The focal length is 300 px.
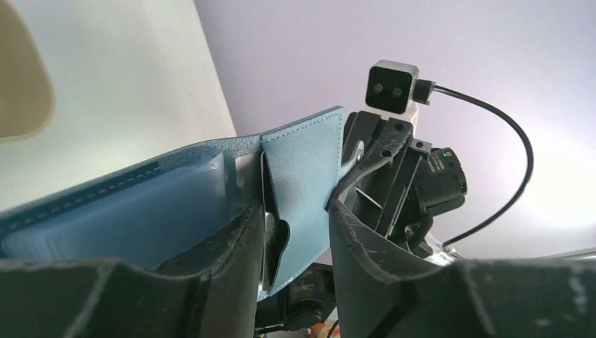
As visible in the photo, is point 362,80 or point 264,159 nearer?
point 264,159

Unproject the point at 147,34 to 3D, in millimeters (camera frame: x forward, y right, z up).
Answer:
(414, -210, 187)

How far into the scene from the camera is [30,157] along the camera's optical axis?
0.22 meters

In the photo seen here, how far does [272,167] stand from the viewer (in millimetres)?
134

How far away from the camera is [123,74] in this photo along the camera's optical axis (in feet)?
1.12

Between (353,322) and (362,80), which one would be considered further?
(362,80)

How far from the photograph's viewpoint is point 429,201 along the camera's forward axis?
32.5cm

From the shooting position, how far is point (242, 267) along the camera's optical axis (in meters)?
0.09

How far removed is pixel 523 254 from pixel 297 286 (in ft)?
2.28

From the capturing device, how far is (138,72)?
372mm

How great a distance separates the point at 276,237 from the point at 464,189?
0.817 feet

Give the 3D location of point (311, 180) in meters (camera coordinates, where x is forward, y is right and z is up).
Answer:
(0.160, 0.006, -0.005)

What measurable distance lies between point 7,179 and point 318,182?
8.18 inches

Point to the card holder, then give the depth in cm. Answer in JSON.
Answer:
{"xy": [301, 169], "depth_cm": 15.0}

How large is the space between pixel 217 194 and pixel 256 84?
62.3cm

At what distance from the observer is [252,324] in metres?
0.11

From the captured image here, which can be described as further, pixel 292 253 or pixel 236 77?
pixel 236 77

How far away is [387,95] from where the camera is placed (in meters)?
0.28
